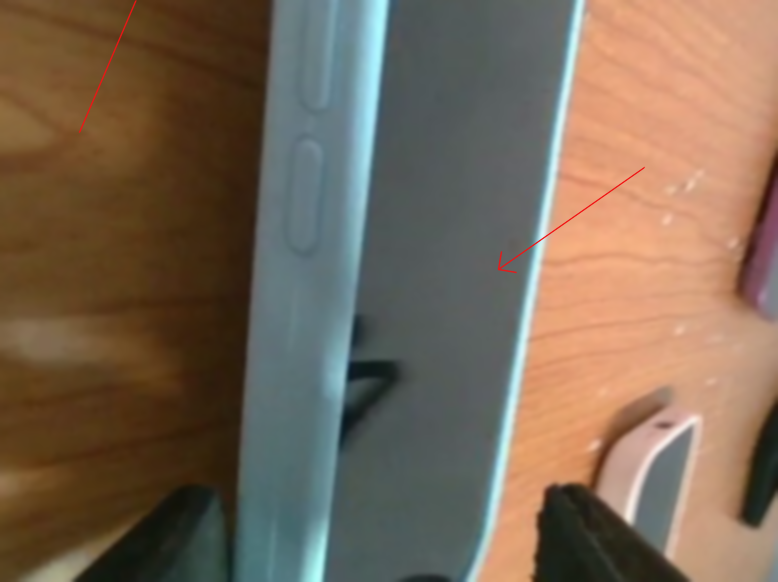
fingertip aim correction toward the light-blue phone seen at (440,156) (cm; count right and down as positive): 0.8, -3.4
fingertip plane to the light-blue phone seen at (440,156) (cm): 3.8
